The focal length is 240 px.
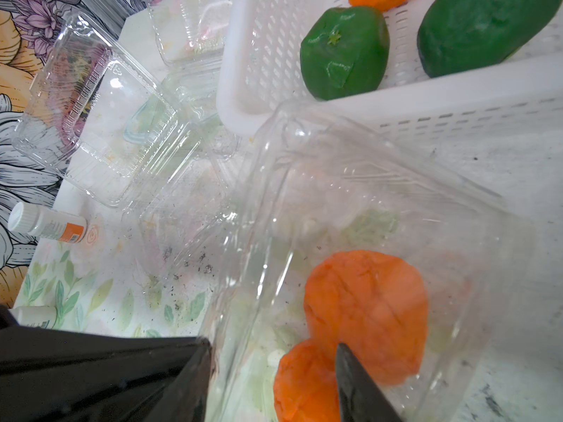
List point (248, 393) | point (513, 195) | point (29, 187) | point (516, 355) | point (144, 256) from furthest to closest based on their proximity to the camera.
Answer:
1. point (29, 187)
2. point (144, 256)
3. point (248, 393)
4. point (513, 195)
5. point (516, 355)

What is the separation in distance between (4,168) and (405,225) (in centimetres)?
69.5

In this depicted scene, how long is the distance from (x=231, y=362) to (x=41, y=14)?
2.439 ft

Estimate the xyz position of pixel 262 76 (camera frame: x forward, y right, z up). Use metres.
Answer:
(0.193, -0.016, 0.101)

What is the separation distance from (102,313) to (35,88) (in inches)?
19.02

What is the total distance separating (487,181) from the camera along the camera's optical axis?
0.586ft

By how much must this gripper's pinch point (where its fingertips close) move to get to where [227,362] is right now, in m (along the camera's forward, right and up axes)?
(0.123, -0.047, -0.080)

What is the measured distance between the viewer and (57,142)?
488mm

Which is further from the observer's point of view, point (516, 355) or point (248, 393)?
point (248, 393)

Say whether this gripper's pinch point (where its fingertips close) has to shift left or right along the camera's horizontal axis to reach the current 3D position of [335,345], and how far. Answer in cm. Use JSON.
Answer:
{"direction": "right", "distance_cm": 3.7}

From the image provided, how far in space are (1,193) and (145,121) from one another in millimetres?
342

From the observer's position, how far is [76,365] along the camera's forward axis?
0.079 m

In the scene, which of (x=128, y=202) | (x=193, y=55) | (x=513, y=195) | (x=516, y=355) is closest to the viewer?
(x=516, y=355)

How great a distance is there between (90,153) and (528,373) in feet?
2.017

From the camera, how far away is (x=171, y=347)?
9.8cm

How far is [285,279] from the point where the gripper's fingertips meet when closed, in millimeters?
125

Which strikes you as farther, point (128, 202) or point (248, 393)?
point (128, 202)

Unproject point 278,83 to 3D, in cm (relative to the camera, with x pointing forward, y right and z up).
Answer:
(21.0, -0.4, 10.3)

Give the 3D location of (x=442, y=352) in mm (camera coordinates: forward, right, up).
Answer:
(161, 108, -89)

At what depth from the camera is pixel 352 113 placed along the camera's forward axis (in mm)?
123

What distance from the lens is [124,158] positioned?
15.01 inches

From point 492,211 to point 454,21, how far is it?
0.118m

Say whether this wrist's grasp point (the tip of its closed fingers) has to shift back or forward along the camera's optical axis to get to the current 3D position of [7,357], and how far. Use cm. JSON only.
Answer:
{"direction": "back", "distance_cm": 1.7}

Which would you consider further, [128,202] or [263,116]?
[128,202]

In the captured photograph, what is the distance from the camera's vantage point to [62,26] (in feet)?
1.699

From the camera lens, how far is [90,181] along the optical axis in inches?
16.06

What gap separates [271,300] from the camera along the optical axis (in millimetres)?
217
